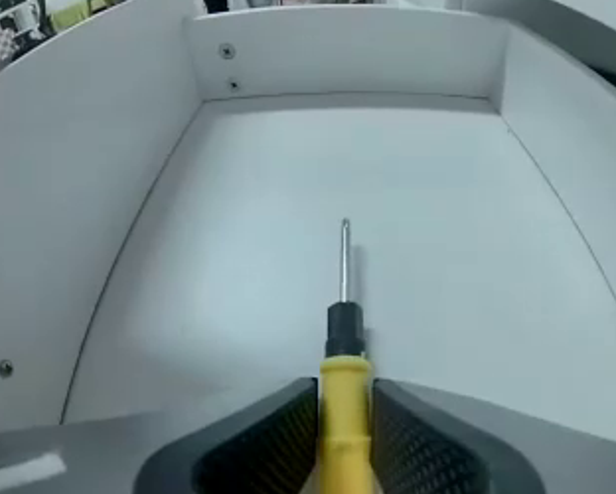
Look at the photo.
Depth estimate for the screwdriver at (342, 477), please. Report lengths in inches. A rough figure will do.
4 inches

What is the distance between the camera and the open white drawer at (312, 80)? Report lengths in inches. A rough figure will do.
10 inches

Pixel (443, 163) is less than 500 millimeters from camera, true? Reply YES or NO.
YES

